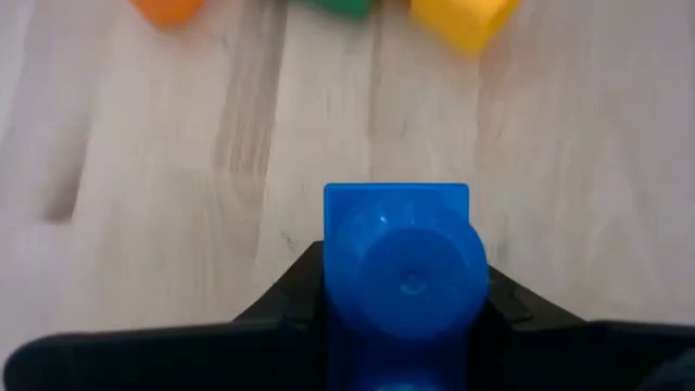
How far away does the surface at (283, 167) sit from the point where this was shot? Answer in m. 0.16 metres.
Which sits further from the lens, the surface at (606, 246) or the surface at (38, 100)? The surface at (38, 100).
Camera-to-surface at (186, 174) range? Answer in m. 0.16 metres.
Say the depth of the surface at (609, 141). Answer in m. 0.15 metres.
